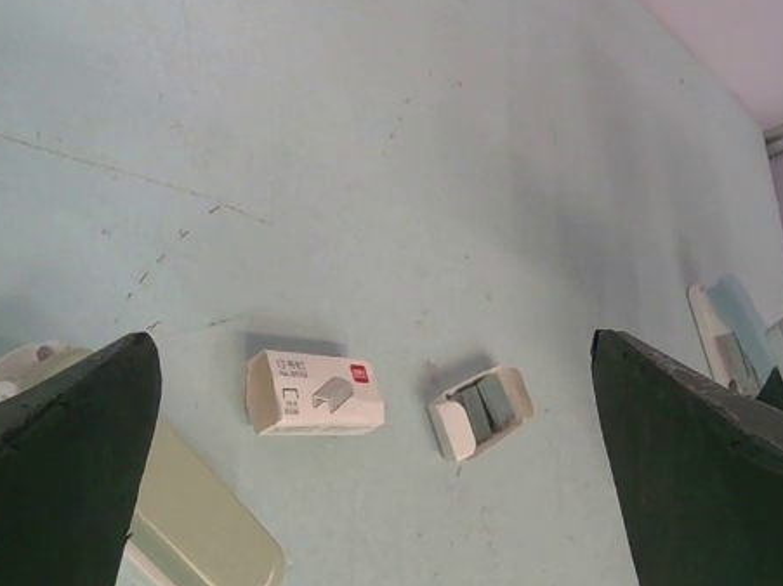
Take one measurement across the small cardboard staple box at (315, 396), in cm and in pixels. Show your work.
Real size ≈ 3.1 cm
Opposite edges: (315, 356), (315, 434)
Size in pixels = 434 − 356 = 78 px
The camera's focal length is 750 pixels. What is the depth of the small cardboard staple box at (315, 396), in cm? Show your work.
Depth = focal length × real size / size in pixels = 750 × 3.1 / 78 = 29.8 cm
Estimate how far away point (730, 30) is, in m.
0.756
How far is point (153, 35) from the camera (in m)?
0.311
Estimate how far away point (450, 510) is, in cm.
35.9
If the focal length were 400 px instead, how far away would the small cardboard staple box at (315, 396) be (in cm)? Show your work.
Depth = focal length × real size / size in pixels = 400 × 3.1 / 78 = 15.9 cm
